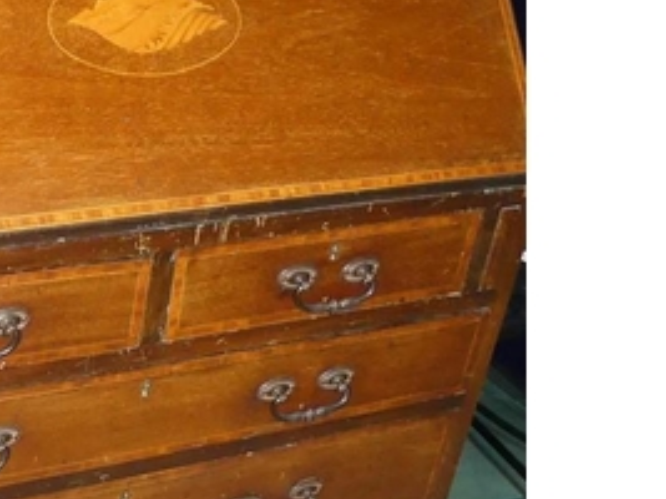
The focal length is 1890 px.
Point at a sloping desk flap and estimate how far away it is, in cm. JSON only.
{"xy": [63, 31], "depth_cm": 177.3}
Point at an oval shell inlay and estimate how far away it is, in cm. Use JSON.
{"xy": [145, 21], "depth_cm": 180.7}
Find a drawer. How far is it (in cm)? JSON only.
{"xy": [68, 427], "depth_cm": 185.8}
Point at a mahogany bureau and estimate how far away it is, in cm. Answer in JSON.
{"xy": [43, 273], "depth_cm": 174.0}
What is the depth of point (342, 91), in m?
1.875
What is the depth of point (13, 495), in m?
1.880
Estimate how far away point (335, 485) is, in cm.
208.2
